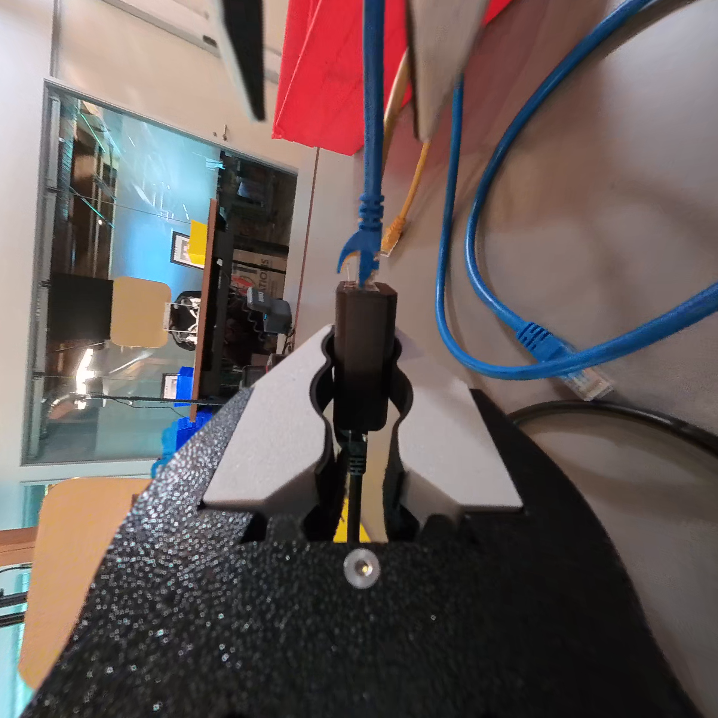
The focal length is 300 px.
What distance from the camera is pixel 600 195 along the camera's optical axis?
13.0cm

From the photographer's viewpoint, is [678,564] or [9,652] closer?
[678,564]

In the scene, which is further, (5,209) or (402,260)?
(5,209)

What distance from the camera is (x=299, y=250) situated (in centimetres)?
63.2

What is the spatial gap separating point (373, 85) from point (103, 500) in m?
0.705

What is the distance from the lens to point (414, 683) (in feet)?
0.127

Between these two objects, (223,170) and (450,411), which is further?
(223,170)

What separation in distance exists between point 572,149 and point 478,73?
0.116m

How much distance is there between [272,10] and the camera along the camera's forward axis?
11.552 feet

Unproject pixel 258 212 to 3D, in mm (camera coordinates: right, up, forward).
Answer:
(-1274, 1846, 3808)

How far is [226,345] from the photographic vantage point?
201.3cm

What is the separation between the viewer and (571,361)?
104 mm

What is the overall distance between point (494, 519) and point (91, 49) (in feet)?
16.288

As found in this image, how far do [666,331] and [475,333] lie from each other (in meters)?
0.102

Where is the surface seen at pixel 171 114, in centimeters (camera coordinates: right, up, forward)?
(-204.2, 265.5, 327.3)

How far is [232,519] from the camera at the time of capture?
6.0 cm

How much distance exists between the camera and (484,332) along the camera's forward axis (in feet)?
0.589
